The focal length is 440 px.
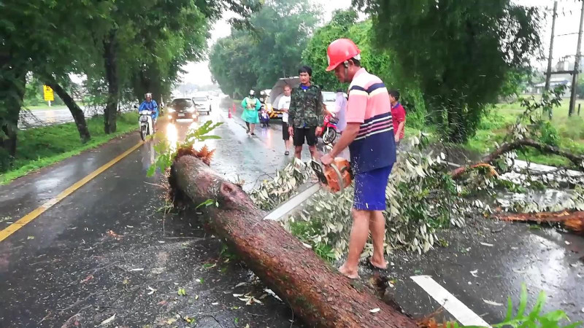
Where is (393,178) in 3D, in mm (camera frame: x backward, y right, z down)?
(-4621, 1065, 150)

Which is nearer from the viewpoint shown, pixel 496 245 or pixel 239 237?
pixel 239 237

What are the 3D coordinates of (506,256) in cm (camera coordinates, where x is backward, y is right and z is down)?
(-420, 205, 89)

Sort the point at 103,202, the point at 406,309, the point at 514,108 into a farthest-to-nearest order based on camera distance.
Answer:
the point at 514,108, the point at 103,202, the point at 406,309

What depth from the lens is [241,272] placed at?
387cm

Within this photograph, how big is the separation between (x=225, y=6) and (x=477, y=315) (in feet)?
48.1

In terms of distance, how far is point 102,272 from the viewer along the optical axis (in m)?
3.90

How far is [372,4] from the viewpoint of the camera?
10.3 meters

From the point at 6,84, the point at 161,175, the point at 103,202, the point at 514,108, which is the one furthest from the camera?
the point at 514,108

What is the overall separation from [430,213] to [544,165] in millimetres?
5617

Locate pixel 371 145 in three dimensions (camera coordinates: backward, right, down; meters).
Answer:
(-3.46, 0.63, -0.15)

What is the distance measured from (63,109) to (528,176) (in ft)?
167

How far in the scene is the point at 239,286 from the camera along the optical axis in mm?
3607

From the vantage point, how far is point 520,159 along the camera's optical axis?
33.1 feet

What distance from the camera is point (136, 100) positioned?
2909 cm

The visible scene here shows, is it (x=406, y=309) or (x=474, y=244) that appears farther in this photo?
(x=474, y=244)

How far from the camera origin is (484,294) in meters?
3.44

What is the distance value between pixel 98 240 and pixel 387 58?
44.7ft

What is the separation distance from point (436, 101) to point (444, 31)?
67.2 inches

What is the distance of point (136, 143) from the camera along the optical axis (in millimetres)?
14648

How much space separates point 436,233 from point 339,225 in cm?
128

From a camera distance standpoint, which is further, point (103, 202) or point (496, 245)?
point (103, 202)

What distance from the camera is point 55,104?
195ft
